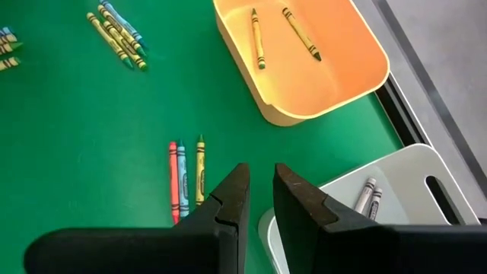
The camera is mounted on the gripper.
fingers to the orange tray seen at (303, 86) forward along the tool axis: 0.237 m
the yellow paper-wrapped crayon seen at (12, 62) L/R of the gripper: Left
side shift to align with the orange tray: Right: 0.071 m
axial distance tip to the yellow paper-wrapped crayon seen at (12, 62): 0.200 m
